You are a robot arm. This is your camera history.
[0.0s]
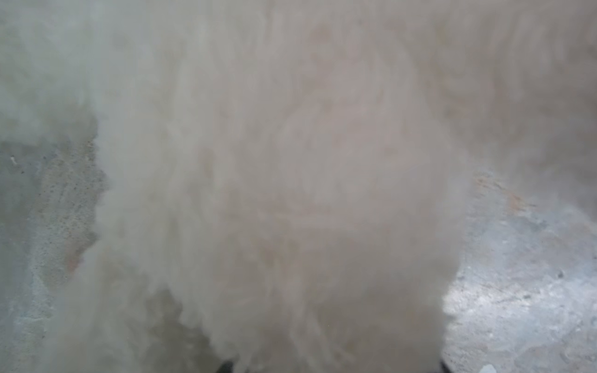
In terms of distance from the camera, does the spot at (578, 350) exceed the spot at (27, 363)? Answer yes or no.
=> no
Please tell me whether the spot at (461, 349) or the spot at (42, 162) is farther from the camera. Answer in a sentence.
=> Of the spot at (461, 349) and the spot at (42, 162), the one farther from the camera is the spot at (42, 162).
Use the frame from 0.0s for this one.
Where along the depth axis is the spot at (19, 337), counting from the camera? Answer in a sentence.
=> From where the picture was taken, the spot at (19, 337) is about 21.7 centimetres away.
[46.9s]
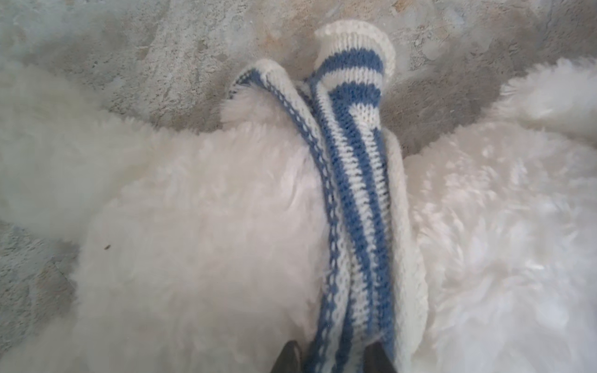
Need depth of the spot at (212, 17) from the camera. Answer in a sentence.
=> The photo places the spot at (212, 17) at a depth of 18.8 centimetres.
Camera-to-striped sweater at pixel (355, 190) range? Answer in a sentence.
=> The range from the camera to the striped sweater at pixel (355, 190) is 10.1 centimetres.
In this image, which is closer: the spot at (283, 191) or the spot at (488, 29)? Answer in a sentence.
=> Between the spot at (283, 191) and the spot at (488, 29), the one more in the foreground is the spot at (283, 191).
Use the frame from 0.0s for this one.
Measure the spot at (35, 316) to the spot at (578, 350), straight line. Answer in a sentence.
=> The segment joining the spot at (35, 316) and the spot at (578, 350) has a length of 29.3 centimetres.
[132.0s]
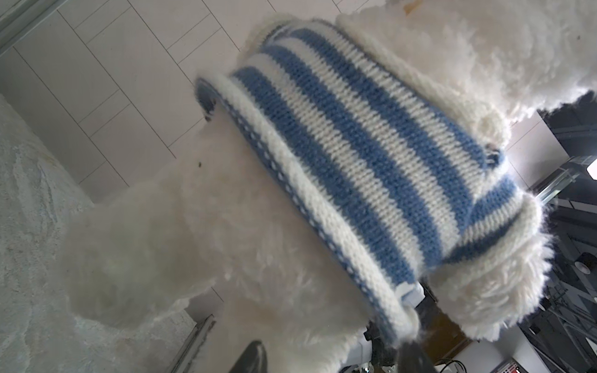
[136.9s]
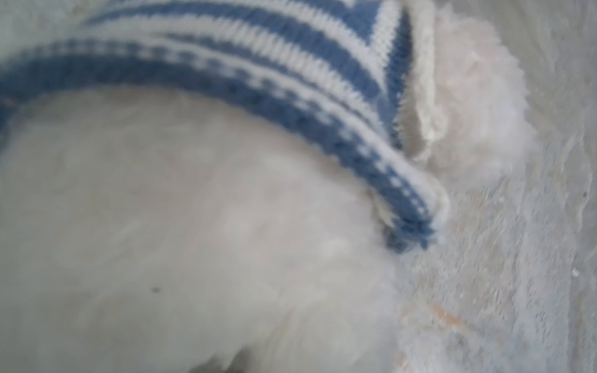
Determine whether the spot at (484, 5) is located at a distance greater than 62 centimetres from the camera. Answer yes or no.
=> no
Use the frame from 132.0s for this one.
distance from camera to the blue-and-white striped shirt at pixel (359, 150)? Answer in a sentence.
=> The depth of the blue-and-white striped shirt at pixel (359, 150) is 9.5 centimetres.
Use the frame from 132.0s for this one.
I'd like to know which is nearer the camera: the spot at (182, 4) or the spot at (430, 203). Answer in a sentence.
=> Of the two, the spot at (182, 4) and the spot at (430, 203), the one nearest the camera is the spot at (430, 203).
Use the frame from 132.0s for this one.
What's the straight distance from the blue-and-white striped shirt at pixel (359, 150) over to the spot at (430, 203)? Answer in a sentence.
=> The 3D distance between the blue-and-white striped shirt at pixel (359, 150) and the spot at (430, 203) comes to 2.9 centimetres.
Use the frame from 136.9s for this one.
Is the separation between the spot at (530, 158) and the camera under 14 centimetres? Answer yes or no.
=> no
